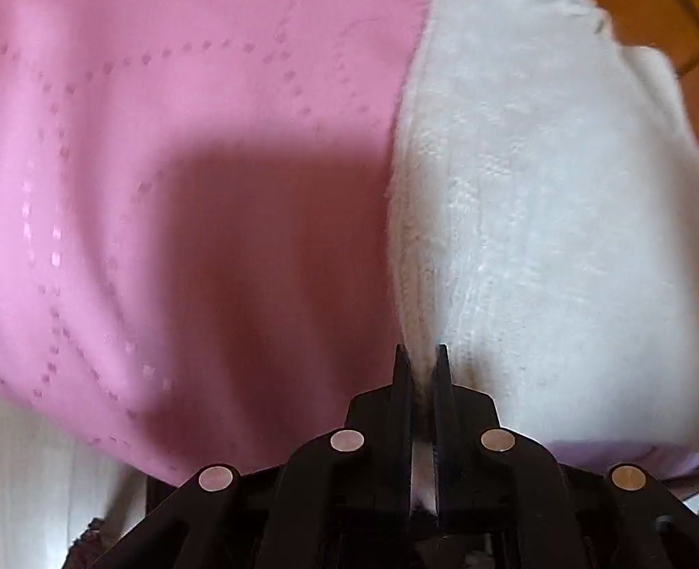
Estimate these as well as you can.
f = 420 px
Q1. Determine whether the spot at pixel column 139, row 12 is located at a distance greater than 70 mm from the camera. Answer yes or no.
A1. yes

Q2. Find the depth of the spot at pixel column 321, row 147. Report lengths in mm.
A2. about 149 mm

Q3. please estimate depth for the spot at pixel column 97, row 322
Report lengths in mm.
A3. about 103 mm

